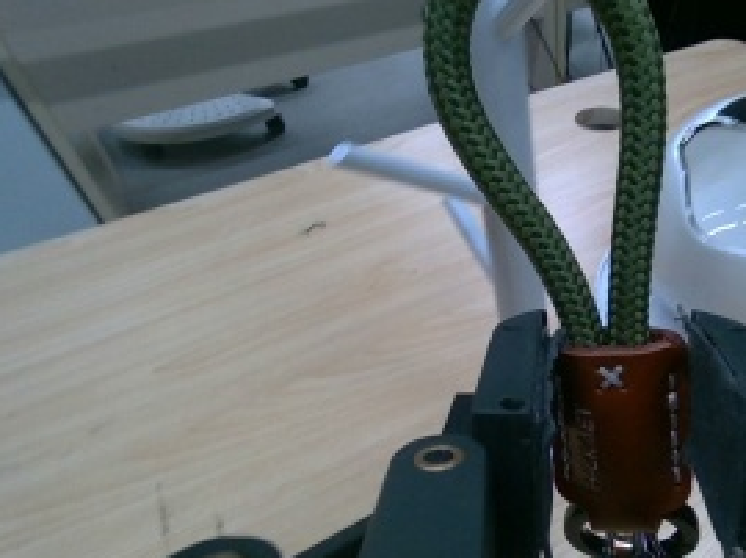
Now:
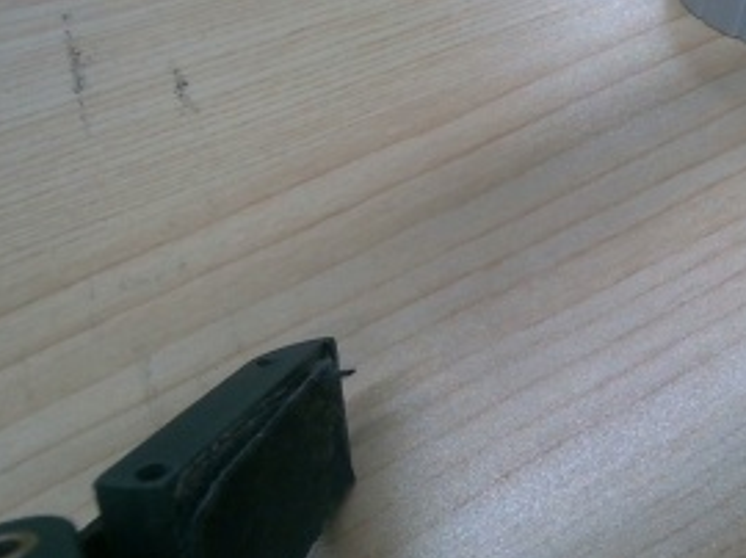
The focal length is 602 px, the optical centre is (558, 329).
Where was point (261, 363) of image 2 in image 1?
on the gripper
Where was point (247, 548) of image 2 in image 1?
on the gripper
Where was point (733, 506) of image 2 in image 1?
out of view
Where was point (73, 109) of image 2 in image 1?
[161, 544]
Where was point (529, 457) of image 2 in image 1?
out of view
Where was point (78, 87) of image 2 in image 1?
[164, 530]
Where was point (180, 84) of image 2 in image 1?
[219, 524]
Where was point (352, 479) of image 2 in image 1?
out of view
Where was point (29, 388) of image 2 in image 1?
out of view
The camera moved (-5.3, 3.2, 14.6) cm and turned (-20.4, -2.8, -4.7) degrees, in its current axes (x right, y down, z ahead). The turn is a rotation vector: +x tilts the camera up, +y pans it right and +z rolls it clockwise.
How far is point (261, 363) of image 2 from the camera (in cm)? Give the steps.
Same point in image 1: it moves with the camera, so can't triangulate
Estimated depth ≈ 7.7 cm
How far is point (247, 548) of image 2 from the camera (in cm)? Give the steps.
Same point in image 1: it moves with the camera, so can't triangulate
Estimated depth ≈ 6.4 cm
